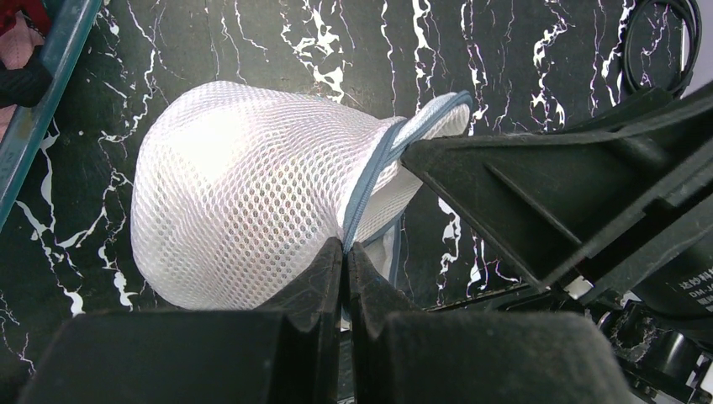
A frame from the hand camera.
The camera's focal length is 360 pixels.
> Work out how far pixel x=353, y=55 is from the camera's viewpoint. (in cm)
I'd say 33.3 cm.
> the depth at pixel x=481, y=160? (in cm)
Around 15.4 cm.
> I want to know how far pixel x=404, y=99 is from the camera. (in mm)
About 354 mm.
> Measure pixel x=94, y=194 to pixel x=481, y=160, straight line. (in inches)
Roughly 11.1 in.
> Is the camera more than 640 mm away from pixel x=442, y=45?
no
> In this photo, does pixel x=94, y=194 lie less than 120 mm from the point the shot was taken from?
no
